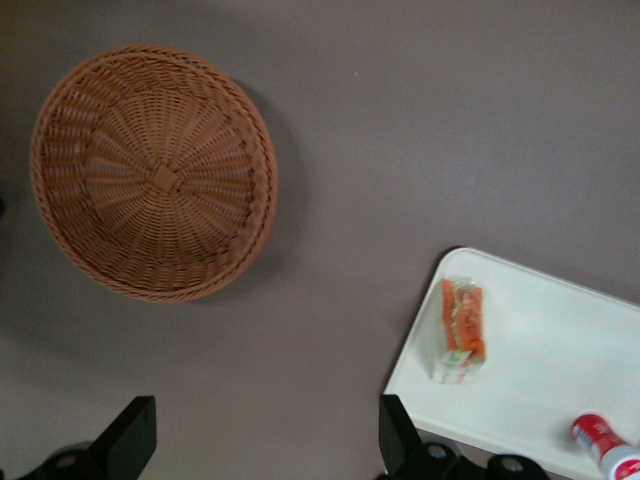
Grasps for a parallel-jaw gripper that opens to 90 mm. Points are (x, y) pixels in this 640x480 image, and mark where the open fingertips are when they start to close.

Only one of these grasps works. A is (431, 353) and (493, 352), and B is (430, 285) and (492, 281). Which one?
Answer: A

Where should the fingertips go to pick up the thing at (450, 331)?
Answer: [[437, 338], [486, 336]]

